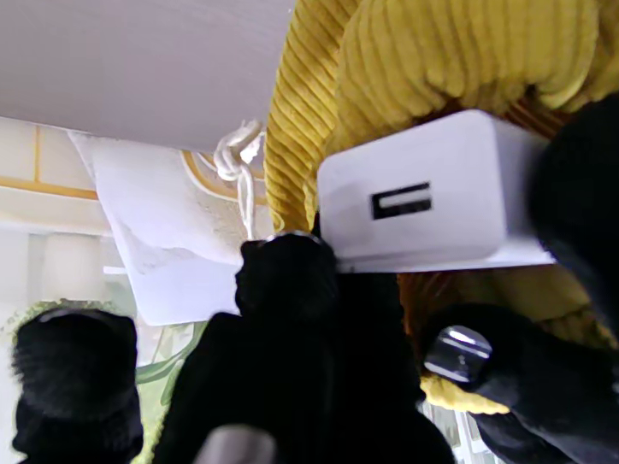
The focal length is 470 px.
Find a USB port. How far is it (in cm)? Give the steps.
Position in the image: (405, 200)
Edge pixels: (371, 206), (431, 195)
Size in pixels = √((431 - 371)² + (206 - 195)²) = 61 px
True size ≈ 1.1 cm
Depth = focal length · true size / size in pixels = 470 · 1.1 / 61 = 8.5 cm
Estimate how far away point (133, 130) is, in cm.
49.3
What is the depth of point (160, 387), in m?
0.523
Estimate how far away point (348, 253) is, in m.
0.095
